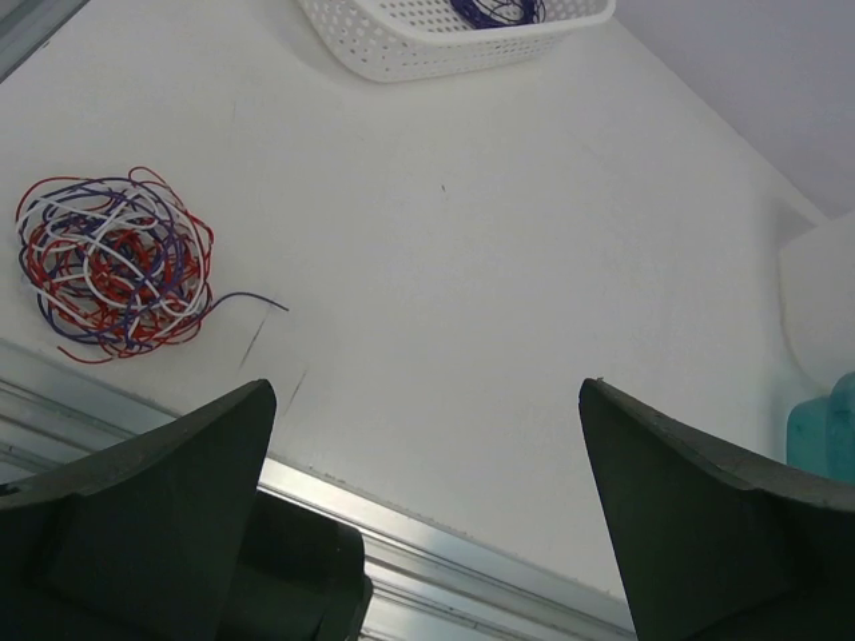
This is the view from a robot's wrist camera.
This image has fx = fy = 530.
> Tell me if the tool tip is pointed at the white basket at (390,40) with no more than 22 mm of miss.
no
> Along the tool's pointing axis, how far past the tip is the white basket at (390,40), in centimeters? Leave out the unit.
35.5
